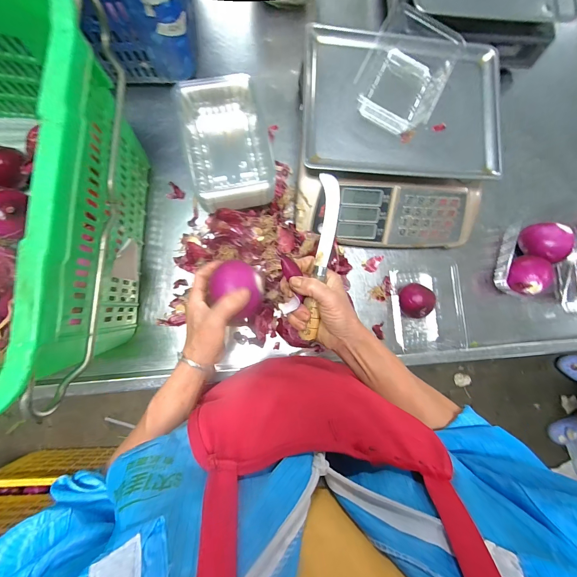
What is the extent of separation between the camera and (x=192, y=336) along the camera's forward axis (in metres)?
0.354

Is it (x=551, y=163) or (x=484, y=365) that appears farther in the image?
(x=484, y=365)

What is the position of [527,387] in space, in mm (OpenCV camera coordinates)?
(1153, 472, 1403)

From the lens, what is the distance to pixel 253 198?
473 mm

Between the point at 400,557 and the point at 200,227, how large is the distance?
0.515 metres

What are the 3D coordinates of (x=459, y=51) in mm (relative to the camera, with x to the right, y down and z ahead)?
(262, -364, 433)

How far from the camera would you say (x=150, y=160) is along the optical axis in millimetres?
553

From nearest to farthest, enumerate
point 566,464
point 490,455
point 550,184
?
point 490,455, point 550,184, point 566,464

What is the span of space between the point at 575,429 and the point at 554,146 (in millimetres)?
1441

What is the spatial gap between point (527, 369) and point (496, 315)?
1138mm

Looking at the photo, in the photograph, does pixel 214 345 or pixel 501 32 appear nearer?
pixel 214 345

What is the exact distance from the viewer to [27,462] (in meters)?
1.055

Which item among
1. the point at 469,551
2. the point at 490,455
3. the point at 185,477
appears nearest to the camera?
the point at 469,551

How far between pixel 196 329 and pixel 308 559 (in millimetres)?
247

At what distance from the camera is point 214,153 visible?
0.500m

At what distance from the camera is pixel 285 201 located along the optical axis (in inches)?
21.22

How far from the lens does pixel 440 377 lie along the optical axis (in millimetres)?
1376

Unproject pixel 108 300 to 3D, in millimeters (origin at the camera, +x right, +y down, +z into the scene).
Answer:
(-242, 15, 398)

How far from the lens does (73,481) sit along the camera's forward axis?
297mm

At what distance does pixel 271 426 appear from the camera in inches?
9.58

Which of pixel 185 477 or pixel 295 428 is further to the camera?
pixel 295 428

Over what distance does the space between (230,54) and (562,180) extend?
2.426 ft

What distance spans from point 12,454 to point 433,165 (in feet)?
5.713
